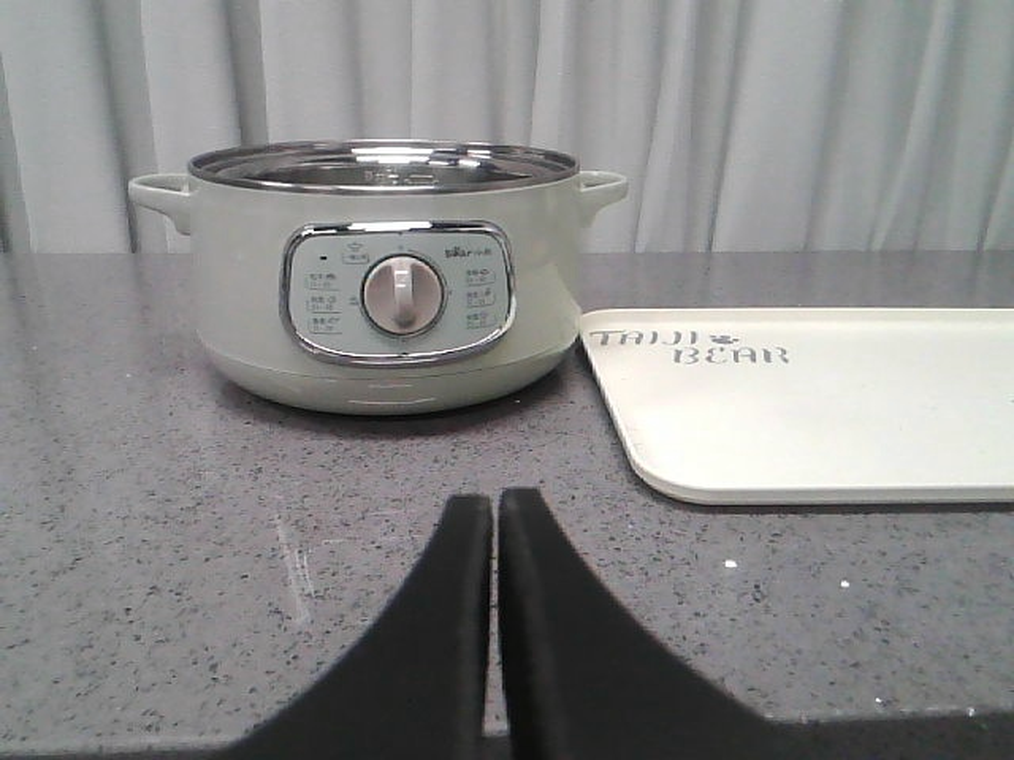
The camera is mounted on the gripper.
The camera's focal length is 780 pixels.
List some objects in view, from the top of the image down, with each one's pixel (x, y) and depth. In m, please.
beige slow cooker: [363, 276], 0.389 m
white cutting board: [707, 406], 0.460 m

